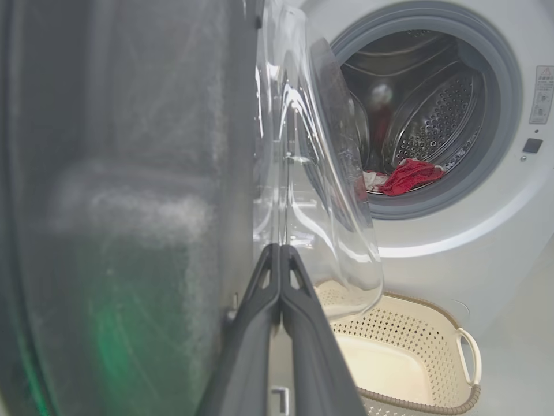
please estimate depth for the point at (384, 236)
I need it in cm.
53.4 cm

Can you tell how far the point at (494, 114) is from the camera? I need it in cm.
40.0 cm

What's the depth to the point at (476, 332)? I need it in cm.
59.1 cm

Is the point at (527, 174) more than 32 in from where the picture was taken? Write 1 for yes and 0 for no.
0

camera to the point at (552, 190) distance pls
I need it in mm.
411 mm

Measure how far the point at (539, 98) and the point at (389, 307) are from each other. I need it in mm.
421 mm

